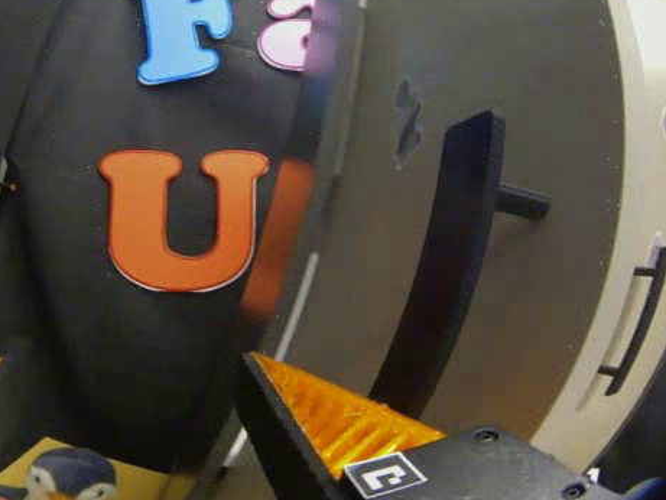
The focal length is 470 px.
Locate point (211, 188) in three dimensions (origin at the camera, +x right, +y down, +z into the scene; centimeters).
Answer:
(-24.4, -14.0, 90.0)

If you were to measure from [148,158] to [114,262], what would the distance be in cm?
25.2

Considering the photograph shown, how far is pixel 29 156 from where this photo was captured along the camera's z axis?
2.503 feet

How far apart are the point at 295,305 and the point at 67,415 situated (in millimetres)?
768

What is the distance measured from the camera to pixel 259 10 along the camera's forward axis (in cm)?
91.5

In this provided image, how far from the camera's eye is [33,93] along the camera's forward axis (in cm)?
75.8

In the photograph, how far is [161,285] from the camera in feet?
2.822

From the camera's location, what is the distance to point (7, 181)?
0.753m

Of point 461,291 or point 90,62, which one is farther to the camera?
point 90,62

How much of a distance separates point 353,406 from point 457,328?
0.038 m

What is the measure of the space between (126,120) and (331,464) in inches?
36.90

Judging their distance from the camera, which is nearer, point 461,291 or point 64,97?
point 461,291

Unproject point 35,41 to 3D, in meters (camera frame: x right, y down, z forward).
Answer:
(-0.595, -0.495, 0.718)

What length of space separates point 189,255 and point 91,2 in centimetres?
70.9

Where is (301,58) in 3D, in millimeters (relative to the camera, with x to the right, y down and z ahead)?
(-46, -458, 922)

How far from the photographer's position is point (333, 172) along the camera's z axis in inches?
14.01

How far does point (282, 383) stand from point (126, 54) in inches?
38.64

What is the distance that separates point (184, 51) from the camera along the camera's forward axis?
2.887 ft

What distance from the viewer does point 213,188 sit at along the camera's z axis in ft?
2.956

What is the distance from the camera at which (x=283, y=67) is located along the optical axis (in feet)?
3.036

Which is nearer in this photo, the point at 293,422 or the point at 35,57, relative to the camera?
the point at 293,422
